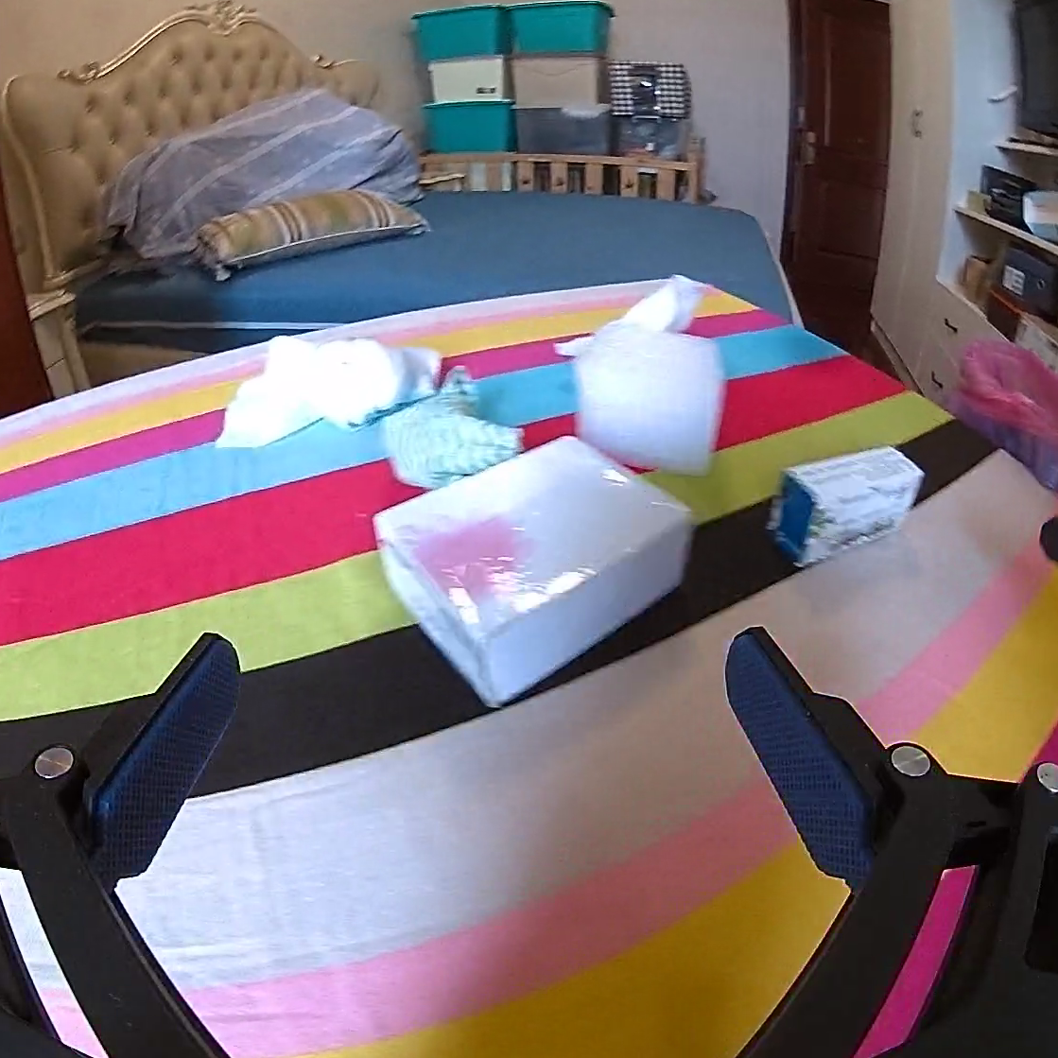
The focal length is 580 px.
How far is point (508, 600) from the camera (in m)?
0.17
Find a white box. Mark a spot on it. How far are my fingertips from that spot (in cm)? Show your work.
Where the fingertips would meet: at (483, 626), depth ≈ 13.1 cm
White box: at (534, 558), depth ≈ 17.8 cm
Forward = object depth - fingertip depth = 17.8 - 13.1 = 4.7 cm
Right of the fingertips ≈ 1.6 cm
Down from the fingertips ≈ -0.9 cm
Distance = √(forward² + right² + down²) = √(4.7² + 1.6² + (-0.9)²) = 5.0 cm
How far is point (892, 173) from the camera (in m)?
2.04
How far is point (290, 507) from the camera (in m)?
0.26
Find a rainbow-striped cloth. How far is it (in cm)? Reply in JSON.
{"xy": [397, 877], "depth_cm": 12.6}
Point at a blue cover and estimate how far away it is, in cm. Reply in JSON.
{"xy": [487, 246], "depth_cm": 128.2}
